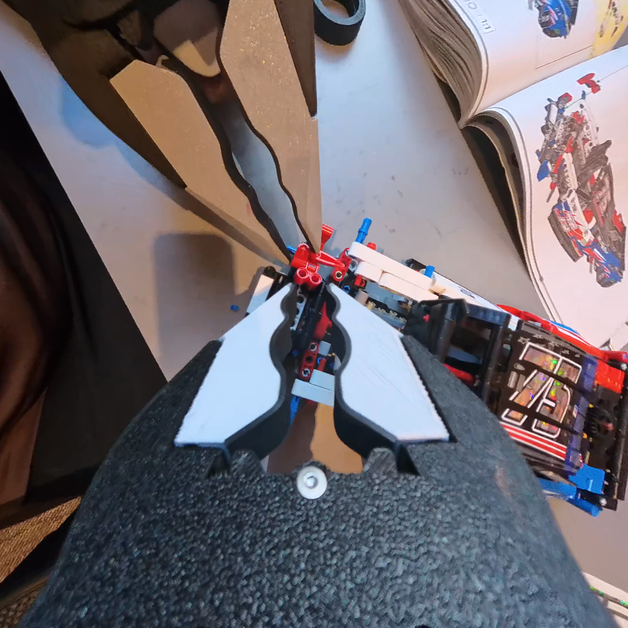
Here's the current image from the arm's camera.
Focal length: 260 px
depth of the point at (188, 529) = 4.5 centimeters
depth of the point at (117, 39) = 9.4 centimeters
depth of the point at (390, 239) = 20.8 centimeters
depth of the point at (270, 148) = 11.6 centimeters
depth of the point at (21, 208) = 19.9 centimeters
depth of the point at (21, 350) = 18.5 centimeters
